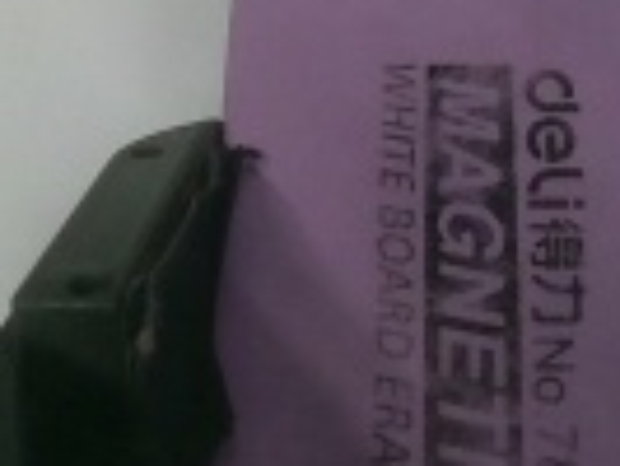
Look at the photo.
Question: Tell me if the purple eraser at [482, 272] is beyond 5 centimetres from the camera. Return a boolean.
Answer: True

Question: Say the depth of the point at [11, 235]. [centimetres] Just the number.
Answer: 13.3

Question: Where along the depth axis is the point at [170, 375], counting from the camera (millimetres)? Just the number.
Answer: 75

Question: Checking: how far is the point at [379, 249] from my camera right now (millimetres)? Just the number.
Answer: 85

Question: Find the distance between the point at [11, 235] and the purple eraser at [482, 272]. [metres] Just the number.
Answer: 0.072

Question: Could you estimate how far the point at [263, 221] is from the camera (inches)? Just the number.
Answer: 3.4

